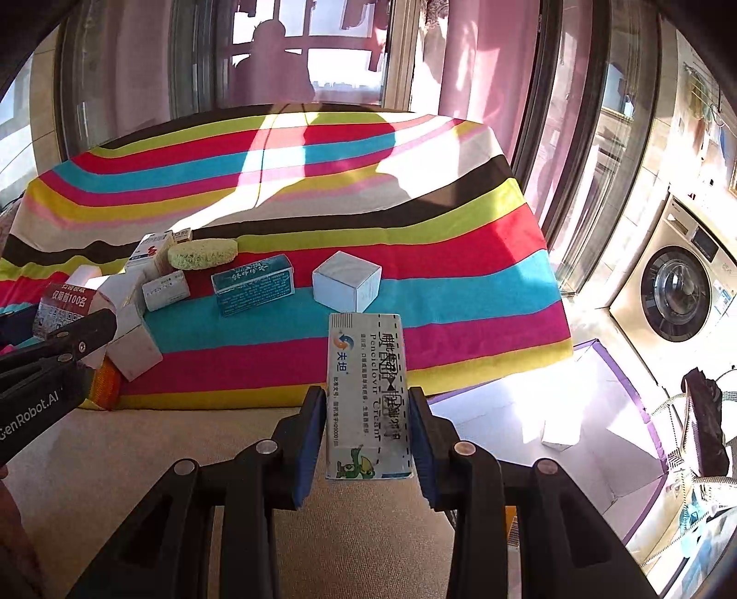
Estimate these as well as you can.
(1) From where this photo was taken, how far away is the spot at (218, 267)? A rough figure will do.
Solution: 11 inches
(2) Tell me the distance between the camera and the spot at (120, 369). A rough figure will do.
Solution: 6 inches
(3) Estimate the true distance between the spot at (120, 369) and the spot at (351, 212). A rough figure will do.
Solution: 13 inches
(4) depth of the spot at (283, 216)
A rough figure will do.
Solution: 14 inches
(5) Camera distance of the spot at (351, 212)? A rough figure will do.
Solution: 15 inches
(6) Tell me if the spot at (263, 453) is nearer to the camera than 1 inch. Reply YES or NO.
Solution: NO
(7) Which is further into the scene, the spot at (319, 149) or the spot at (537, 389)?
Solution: the spot at (319, 149)
